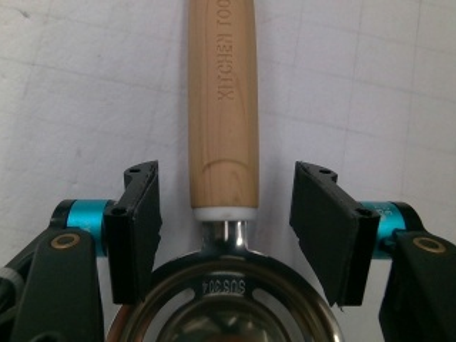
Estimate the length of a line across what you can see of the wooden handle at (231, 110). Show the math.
Physical span ≈ 2.2 cm
Endpoints: (188, 110), (257, 110)
Span in the image = 257 - 188 = 69 px
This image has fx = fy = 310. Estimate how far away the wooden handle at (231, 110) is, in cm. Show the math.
Depth = focal length × physical span / span in the image = 310 × 2.2 / 69 = 9.9 cm
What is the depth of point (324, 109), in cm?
11.4
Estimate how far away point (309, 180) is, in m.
0.08
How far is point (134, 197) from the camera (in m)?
0.07
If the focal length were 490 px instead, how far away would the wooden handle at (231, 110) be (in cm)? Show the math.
Depth = focal length × physical span / span in the image = 490 × 2.2 / 69 = 15.6 cm
